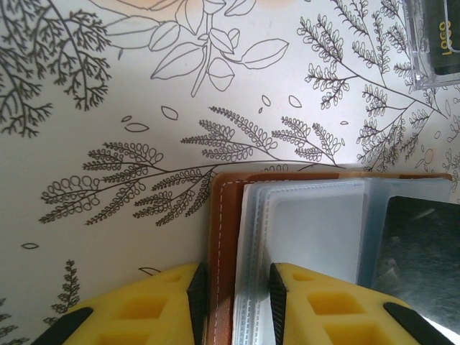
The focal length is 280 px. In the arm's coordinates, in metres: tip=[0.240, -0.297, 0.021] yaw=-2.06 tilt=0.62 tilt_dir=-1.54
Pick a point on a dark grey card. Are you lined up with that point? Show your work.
Dark grey card: at (420, 259)
Going straight down, the gripper lands at: (237, 275)
Gap right in the image ≈ 0.067 m
Gap up in the image ≈ -0.002 m
Image right, in the arm's axes = (cos(yaw), sin(yaw)) = (cos(-2.06), sin(-2.06)) = (-0.470, -0.883)
Image up, in the arm's axes = (-sin(yaw), cos(yaw)) = (0.883, -0.470)
Move = gap right · image right + gap up · image up = 0.067 · (-0.470, -0.883) + (-0.002) · (0.883, -0.470) = (-0.033, -0.058) m
New position = tip + move = (0.240, -0.297) + (-0.033, -0.058) = (0.207, -0.355) m
Length of the move = √((-0.033)² + (-0.058)²) = 0.067 m
Lined up (within 0.02 m)? 0.067 ≥ 0.02, so no
